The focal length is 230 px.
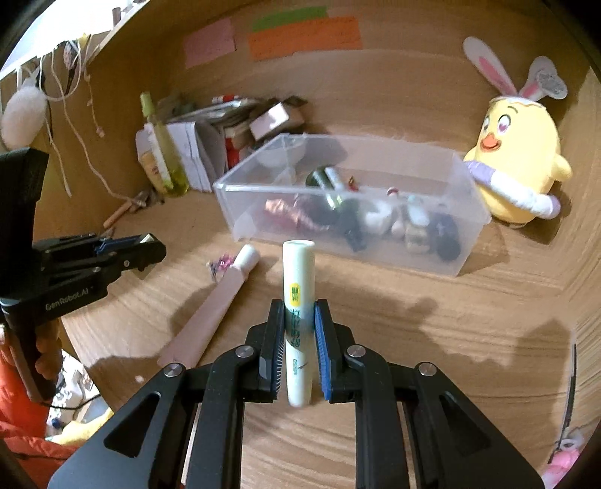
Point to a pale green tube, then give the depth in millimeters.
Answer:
(298,286), 106 millimeters

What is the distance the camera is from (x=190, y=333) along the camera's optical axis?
175mm

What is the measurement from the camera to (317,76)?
319 millimetres

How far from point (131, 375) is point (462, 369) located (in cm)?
28.5

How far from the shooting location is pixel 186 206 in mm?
370

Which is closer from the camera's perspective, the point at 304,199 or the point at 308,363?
the point at 308,363

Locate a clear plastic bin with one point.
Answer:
[240, 211]

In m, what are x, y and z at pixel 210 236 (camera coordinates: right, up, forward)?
(-0.112, 0.019, 0.292)

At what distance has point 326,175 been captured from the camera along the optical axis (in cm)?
23.4

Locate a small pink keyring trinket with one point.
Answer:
(222, 261)

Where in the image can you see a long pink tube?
[210, 316]

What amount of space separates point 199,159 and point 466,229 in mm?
374

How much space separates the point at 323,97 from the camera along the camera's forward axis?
1.130ft

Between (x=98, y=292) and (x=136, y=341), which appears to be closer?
(x=98, y=292)

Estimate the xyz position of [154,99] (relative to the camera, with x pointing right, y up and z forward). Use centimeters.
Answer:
(-34.6, 37.0, 40.3)

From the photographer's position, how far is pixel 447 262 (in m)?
0.182

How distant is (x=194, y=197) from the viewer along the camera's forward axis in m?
0.388

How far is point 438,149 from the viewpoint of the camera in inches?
9.55

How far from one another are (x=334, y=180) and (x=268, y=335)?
0.600 ft

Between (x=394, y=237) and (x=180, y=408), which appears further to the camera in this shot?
(x=394, y=237)

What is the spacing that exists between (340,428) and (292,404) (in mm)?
37
